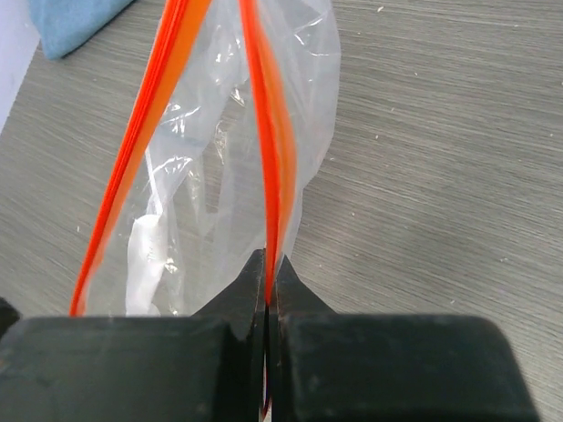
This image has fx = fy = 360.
the spot at pixel [97, 185] camera depth: 0.42 m
which nearer the spot at pixel [495, 245] or the spot at pixel [376, 55]: the spot at pixel [495, 245]
depth order the spot at pixel [545, 275] vs the spot at pixel [46, 27] - farther: the spot at pixel [46, 27]
the spot at pixel [328, 206] distance to camera: 0.32 m
